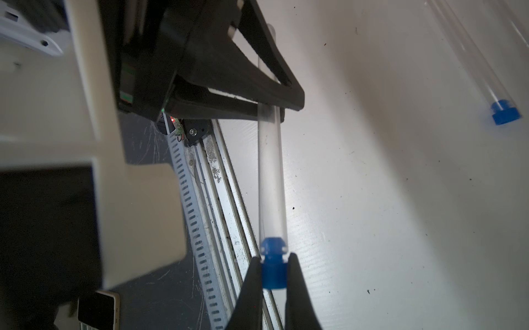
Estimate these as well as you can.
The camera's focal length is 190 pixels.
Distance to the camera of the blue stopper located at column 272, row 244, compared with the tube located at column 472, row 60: closer.
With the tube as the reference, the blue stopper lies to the left in the picture.
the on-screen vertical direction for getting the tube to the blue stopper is down
